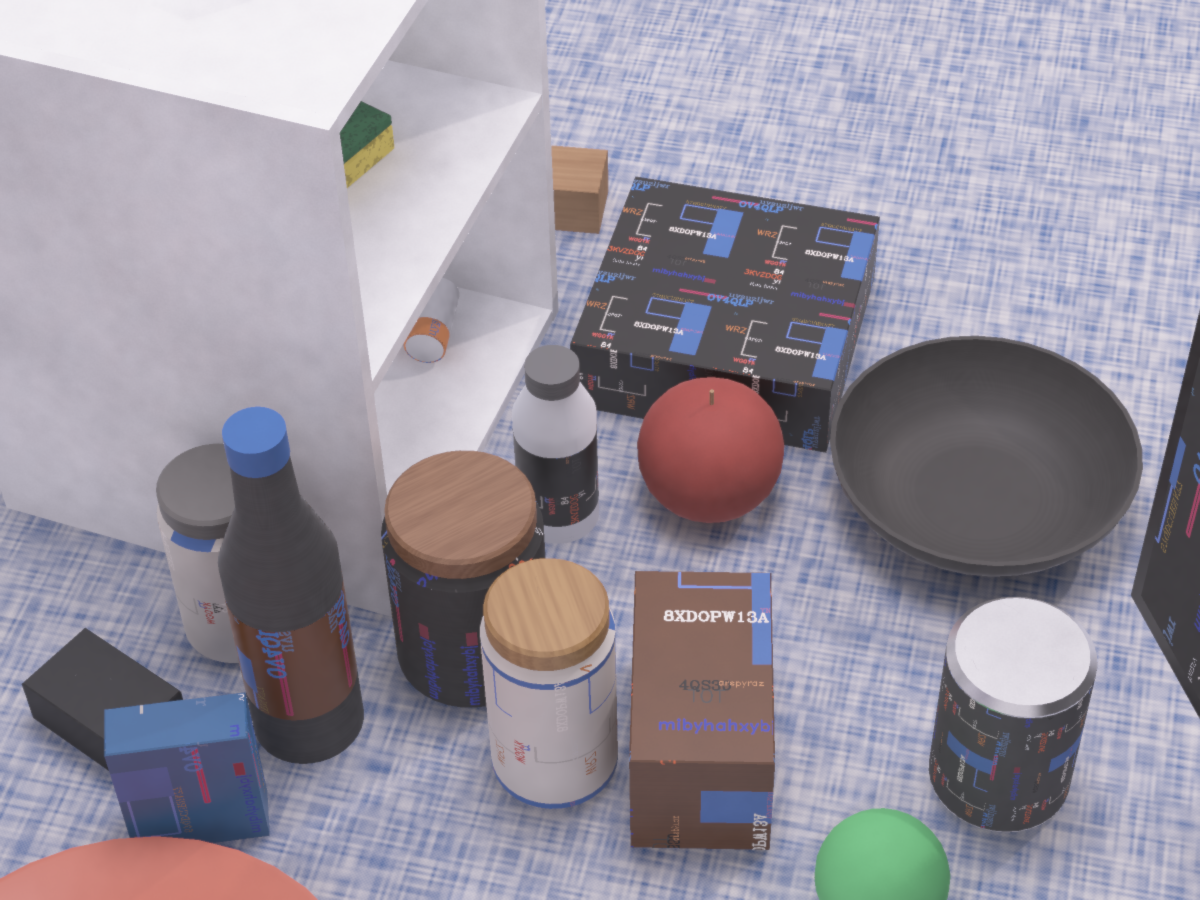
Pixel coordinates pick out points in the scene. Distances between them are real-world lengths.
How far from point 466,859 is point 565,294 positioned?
1.376 ft

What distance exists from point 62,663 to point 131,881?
136 mm

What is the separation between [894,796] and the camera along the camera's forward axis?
1223mm

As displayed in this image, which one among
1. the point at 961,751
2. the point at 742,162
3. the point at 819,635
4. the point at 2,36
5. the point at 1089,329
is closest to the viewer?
the point at 2,36

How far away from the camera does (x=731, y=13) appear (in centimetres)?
167.1

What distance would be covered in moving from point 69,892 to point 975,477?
22.16 inches

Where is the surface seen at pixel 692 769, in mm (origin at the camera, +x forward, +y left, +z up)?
(1150, -46, -158)

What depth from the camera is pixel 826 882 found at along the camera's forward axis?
44.73 inches

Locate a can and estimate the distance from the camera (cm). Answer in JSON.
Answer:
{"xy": [1011, 713], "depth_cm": 112.8}

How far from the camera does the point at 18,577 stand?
1.334 metres

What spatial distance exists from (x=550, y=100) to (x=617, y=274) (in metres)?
0.243

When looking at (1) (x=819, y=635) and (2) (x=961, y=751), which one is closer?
(2) (x=961, y=751)

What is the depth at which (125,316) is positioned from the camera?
119.7 cm

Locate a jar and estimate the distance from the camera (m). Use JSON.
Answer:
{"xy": [453, 563], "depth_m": 1.174}

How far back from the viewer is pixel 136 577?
1.332 meters

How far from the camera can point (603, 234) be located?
1.518 m

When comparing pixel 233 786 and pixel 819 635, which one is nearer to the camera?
pixel 233 786

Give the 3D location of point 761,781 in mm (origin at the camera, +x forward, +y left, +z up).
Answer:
(1156, -80, -164)

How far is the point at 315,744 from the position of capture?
1233 mm
